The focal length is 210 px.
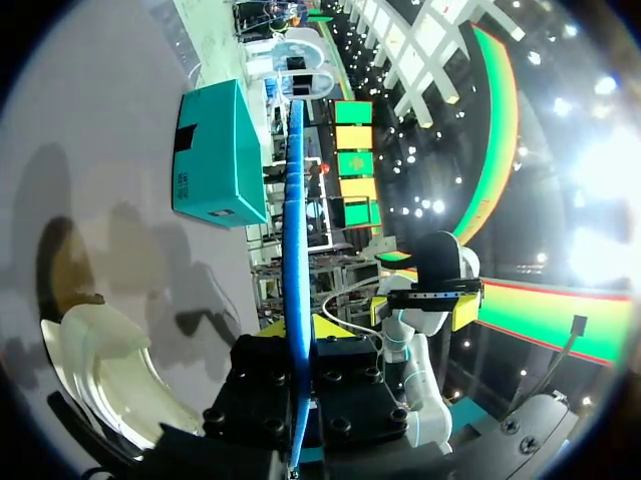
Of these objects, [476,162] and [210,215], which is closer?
[210,215]

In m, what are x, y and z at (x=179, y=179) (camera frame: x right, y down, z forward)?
(-0.275, -0.118, 0.336)

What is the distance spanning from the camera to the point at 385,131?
6.106 m

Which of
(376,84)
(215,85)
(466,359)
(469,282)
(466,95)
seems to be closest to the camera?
(469,282)

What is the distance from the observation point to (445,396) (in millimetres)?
4137

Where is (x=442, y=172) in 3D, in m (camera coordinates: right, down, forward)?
(3.028, -1.646, 4.431)

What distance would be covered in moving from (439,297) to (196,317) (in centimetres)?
44.8

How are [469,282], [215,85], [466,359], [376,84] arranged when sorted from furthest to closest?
[376,84]
[466,359]
[215,85]
[469,282]

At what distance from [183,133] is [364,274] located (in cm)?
232.8

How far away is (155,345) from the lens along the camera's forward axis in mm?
218

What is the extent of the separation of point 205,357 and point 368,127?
735.2 cm

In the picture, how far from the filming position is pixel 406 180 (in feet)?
18.986

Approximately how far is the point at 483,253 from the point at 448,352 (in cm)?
281.5

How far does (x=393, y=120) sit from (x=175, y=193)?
6922 mm

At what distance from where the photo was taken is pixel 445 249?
0.252 metres

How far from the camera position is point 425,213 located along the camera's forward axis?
17.025ft

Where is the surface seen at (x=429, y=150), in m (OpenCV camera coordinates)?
(2.876, -2.323, 4.683)

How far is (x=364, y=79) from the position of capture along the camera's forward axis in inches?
235.99

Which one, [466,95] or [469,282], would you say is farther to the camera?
[466,95]

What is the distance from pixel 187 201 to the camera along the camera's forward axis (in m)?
0.339

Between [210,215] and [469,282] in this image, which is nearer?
[469,282]

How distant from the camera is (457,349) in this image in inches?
162.67

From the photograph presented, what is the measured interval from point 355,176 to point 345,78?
3749 mm
